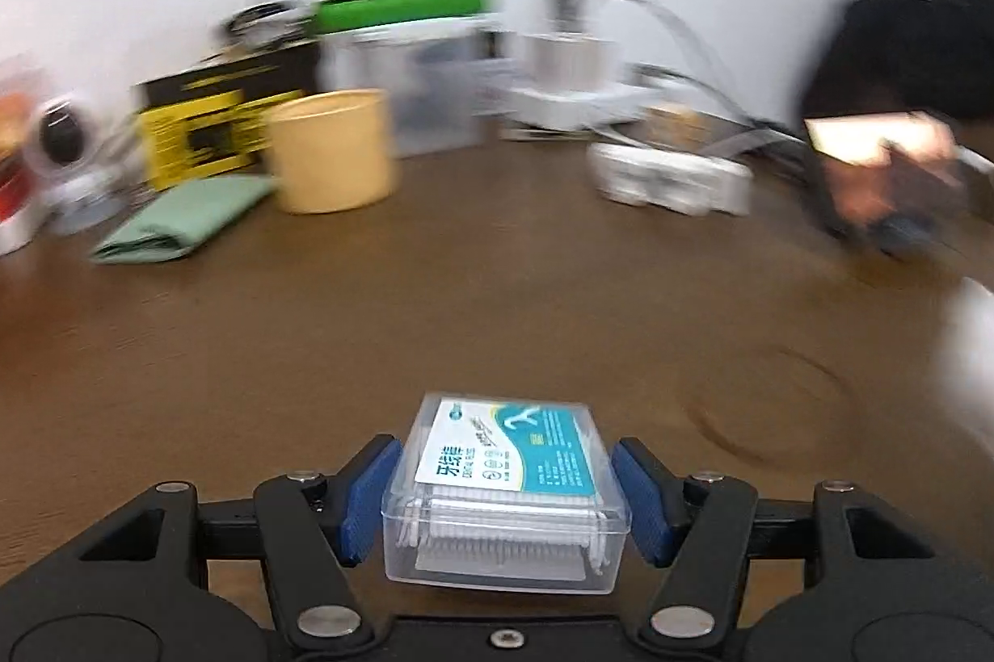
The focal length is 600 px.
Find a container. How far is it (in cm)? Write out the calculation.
Pixel: (507, 496)
Edge pixels: (389, 485), (626, 504)
Size in pixels = sqrt((626 - 389)^2 + (504 - 485)^2) = 238 px
True size ≈ 5.2 cm
Distance = focal length * true size / size in pixels = 600 * 5.2 / 238 = 13.1 cm
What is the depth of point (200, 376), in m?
0.26
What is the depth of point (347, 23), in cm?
45.2
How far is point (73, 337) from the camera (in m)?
0.29
